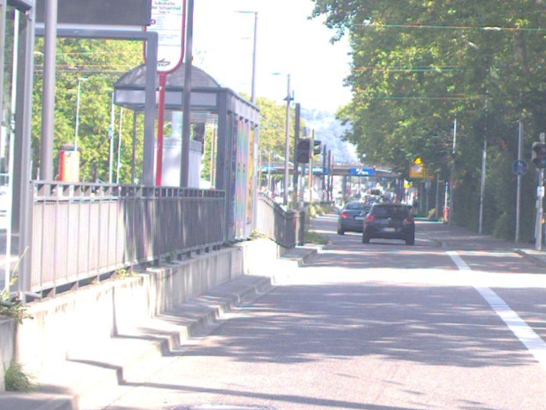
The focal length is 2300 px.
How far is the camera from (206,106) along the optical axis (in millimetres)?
32385

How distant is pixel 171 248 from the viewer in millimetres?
26767

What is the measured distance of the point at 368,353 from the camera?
21.0 metres

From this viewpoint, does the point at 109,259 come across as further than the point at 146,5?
No

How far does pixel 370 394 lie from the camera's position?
54.8 feet

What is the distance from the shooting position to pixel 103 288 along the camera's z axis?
19950mm

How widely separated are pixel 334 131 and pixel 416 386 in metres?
52.4

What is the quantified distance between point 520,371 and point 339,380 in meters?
1.79

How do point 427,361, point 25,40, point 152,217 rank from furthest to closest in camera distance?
point 152,217, point 427,361, point 25,40

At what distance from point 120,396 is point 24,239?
132 cm

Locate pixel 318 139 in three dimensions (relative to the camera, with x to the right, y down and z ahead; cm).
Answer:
(137, -198, 6933)

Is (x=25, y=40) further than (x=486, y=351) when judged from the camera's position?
No

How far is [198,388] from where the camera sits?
16953mm

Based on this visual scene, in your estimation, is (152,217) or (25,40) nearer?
(25,40)

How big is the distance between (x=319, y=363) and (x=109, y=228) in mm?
2681

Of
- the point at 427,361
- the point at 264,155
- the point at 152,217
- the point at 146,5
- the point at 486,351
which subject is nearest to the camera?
the point at 427,361

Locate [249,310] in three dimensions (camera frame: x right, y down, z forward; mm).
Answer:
(-290, 1283, 28355)

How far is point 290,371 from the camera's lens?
18778mm

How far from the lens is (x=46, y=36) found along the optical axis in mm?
17451

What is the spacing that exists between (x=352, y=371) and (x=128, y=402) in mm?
3317

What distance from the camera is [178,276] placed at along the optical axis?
1020 inches

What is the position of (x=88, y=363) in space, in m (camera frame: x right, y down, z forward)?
(-1.40, 1.20, 17.54)

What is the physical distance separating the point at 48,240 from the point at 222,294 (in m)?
12.3
